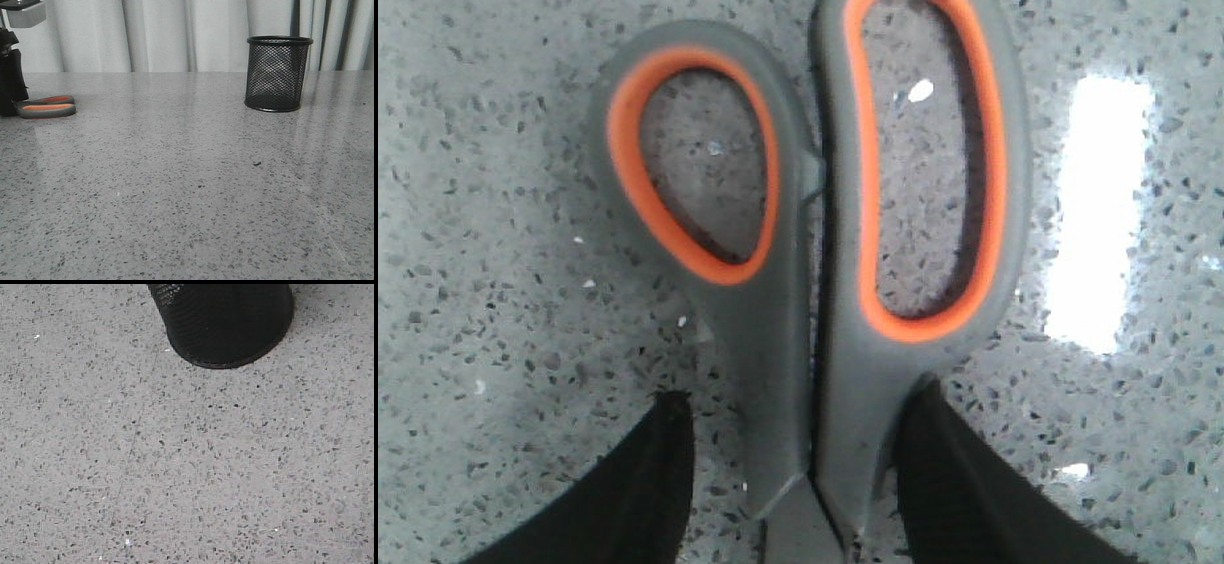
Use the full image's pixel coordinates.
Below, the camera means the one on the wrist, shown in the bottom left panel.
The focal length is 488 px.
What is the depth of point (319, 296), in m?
0.30
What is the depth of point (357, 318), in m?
0.29
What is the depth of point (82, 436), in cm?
30.8
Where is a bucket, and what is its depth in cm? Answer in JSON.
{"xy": [217, 305], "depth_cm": 26.0}
